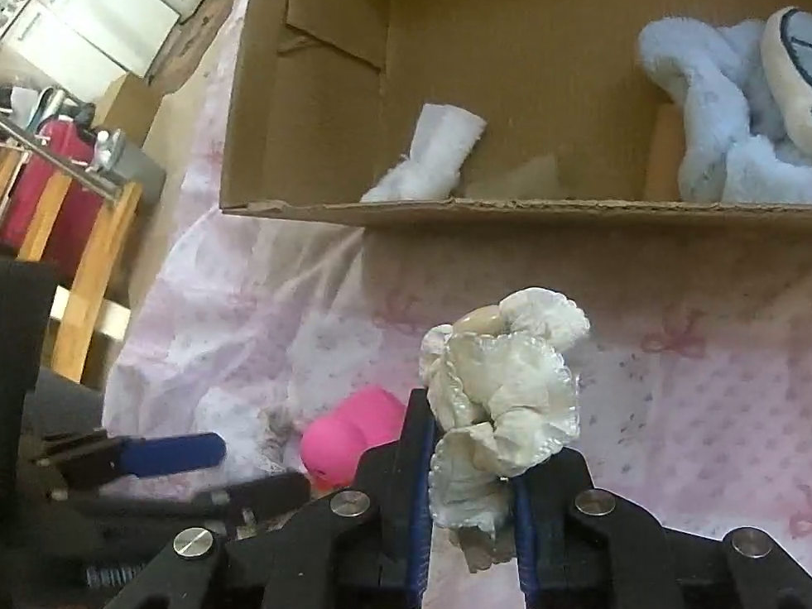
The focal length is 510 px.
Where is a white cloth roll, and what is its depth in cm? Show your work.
Location: (436, 152)
Opposite edges: (408, 151), (457, 184)
Apparent size = √((457 − 408)² + (184 − 151)²) = 59 px
Real size ≈ 3.1 cm
Depth = focal length × real size ÷ apparent size = 510 × 3.1 ÷ 59 = 26.8 cm
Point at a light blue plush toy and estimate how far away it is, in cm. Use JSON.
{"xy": [734, 119], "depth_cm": 16.1}
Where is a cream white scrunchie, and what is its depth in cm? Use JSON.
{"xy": [506, 392], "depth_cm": 9.4}
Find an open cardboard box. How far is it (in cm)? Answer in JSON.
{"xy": [643, 210], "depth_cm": 12.8}
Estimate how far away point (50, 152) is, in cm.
104.2
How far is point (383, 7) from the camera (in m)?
0.283
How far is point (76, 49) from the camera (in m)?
1.701
